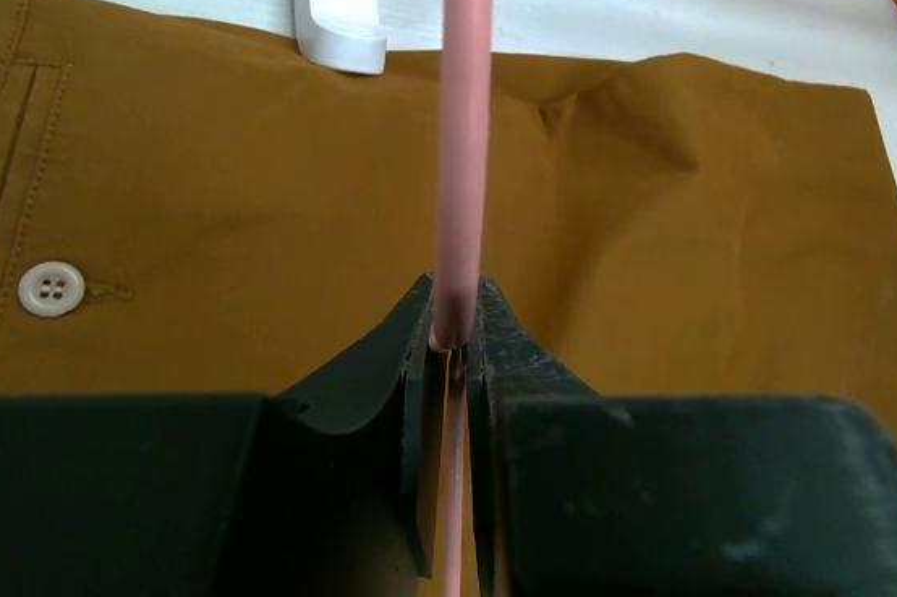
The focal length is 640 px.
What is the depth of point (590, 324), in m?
0.245
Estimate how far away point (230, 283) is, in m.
0.214
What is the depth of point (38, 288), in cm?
18.7
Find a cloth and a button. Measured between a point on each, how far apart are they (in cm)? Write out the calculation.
Cloth: pixel (248, 209), depth ~ 21.8 cm
Button: pixel (52, 288), depth ~ 18.9 cm
Gap in the image plane ~ 5.5 cm
Depth gap = 21.8 - 18.9 = 2.9 cm
Distance = sqrt(gap in the image plane**2 + depth gap**2) = sqrt(5.5**2 + 2.9**2) = 6.2 cm
